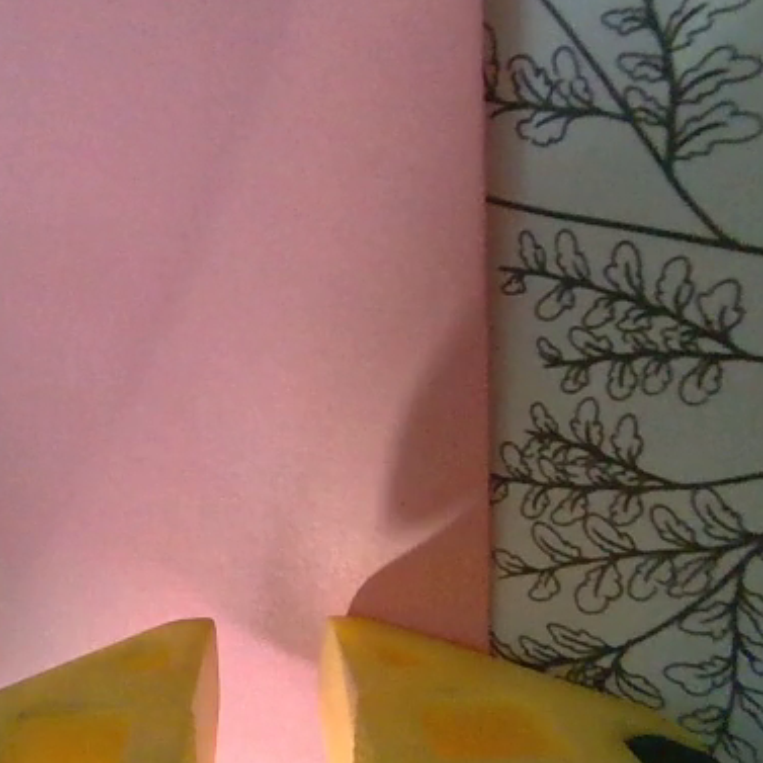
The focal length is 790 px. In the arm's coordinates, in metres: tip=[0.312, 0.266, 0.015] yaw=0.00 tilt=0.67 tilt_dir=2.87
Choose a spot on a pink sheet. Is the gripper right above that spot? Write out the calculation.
Pink sheet: pixel (173, 102)
Going straight down, the gripper lands at: (291, 642)
Offset right in the image ≈ -0.014 m
Offset up in the image ≈ 0.063 m
Image right, in the arm's axes = (cos(yaw), sin(yaw)) = (cos(0.00), sin(0.00)) = (1.000, 0.000)
Image up, in the arm's axes = (-sin(yaw), cos(yaw)) = (0.000, 1.000)
Move = offset right * image right + offset up * image up = -0.014 * (1.000, 0.000) + 0.063 * (0.000, 1.000) = (-0.014, 0.063) m
New position = tip + move = (0.312, 0.266) + (-0.014, 0.063) = (0.298, 0.329) m
Length of the move = sqrt((-0.014)^2 + 0.063^2) = 0.065 m
Lined up (within 0.02 m)? 0.065 >= 0.02, so no
